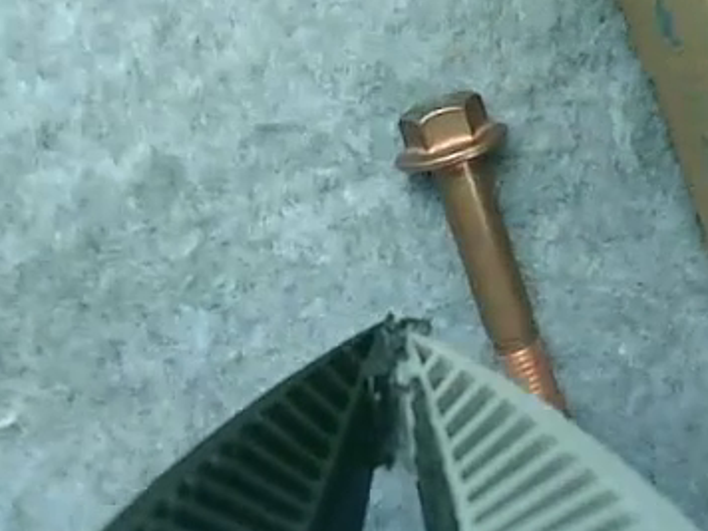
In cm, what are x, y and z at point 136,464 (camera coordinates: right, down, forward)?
(-4.3, 3.9, 18.6)

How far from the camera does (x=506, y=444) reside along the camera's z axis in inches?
3.99

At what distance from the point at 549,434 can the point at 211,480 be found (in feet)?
0.123

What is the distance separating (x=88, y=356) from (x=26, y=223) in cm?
2.8

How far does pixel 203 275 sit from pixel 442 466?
86mm

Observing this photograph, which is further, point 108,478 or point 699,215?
point 108,478

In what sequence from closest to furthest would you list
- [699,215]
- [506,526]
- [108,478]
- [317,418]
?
1. [506,526]
2. [317,418]
3. [699,215]
4. [108,478]

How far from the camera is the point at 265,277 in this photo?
0.574ft

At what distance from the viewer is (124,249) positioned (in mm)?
176

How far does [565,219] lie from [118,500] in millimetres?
105

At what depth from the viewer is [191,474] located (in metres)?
0.101

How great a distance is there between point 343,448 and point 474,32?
87 mm

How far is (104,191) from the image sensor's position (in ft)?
0.569

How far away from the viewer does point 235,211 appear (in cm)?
17.3

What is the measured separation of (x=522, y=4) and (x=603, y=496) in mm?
101

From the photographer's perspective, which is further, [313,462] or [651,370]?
[651,370]

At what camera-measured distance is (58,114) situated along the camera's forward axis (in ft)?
0.560

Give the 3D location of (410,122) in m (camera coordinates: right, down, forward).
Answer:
(0.010, -0.025, 0.154)

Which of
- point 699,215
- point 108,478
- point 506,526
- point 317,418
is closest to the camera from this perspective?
point 506,526

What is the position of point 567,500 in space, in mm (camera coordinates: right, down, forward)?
(22, 24, 91)

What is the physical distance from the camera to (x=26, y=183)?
0.571 ft

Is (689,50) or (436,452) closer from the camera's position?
(436,452)

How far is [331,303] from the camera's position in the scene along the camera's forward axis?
0.575 ft
